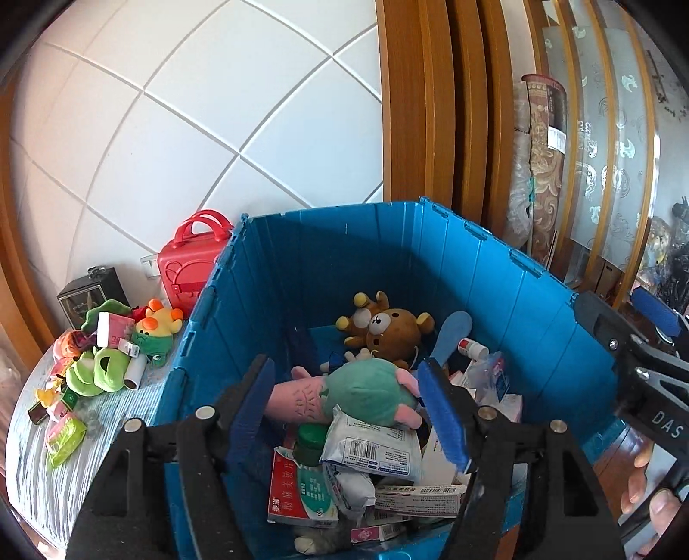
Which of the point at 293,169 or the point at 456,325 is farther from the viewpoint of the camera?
the point at 293,169

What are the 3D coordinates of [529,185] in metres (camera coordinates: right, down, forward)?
(0.741, -0.420, 0.800)

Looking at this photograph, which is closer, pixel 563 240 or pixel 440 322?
pixel 440 322

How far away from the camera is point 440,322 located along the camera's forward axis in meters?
0.50

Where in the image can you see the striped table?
(47, 482)

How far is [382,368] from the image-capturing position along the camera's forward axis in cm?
27.2

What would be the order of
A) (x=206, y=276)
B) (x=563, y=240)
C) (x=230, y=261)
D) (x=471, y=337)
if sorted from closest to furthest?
(x=230, y=261), (x=471, y=337), (x=206, y=276), (x=563, y=240)

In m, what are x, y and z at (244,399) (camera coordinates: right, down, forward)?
(-0.035, 0.038, 0.083)

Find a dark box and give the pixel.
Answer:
[92, 290]

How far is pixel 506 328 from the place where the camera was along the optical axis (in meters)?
0.32

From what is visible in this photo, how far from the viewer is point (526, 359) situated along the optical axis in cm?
28.1

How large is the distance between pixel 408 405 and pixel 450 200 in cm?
70.1

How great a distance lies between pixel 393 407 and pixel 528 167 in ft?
3.48

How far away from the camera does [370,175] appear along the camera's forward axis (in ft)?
2.64

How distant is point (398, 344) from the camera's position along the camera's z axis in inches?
19.87

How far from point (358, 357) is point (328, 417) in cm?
24.5

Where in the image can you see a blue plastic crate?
(495, 275)

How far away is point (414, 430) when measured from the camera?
0.842 feet

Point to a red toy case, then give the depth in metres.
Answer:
(189, 258), 0.584 metres

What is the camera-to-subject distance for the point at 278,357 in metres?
0.47

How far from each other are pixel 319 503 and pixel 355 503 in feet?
0.13

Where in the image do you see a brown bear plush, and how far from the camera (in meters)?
(387, 329), 0.507 meters
